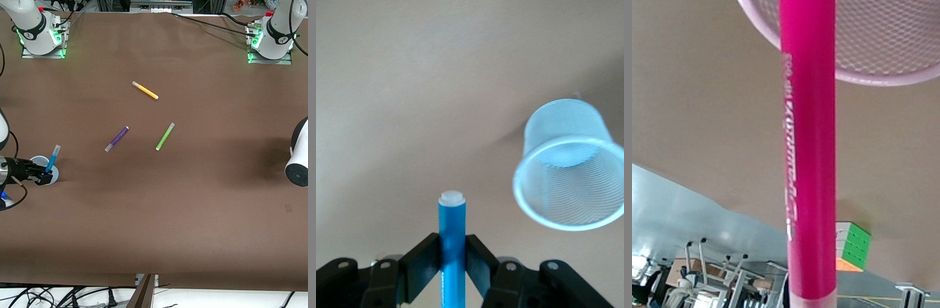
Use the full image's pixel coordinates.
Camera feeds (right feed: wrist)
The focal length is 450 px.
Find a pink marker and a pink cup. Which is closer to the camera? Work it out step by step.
Pink marker: pixel (806, 146), depth ≈ 11.6 cm
Pink cup: pixel (931, 55), depth ≈ 17.3 cm
Depths: 11.6 < 17.3
Closer to the camera: pink marker
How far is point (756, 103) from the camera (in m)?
0.414
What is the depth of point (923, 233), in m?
0.644
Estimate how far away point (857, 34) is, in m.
0.194
